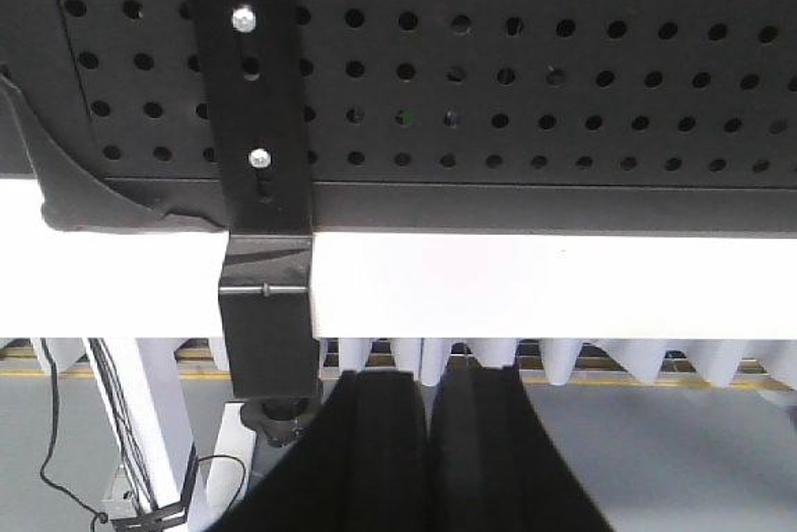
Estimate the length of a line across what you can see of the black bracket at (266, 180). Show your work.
True span ≈ 3.1 cm
Edges: (222, 185), (310, 176)
Span in the image = √((310 - 222)² + (185 - 176)²) = 88 px
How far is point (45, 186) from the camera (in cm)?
24.0
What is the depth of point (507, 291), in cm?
25.2
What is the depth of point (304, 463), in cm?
8.3
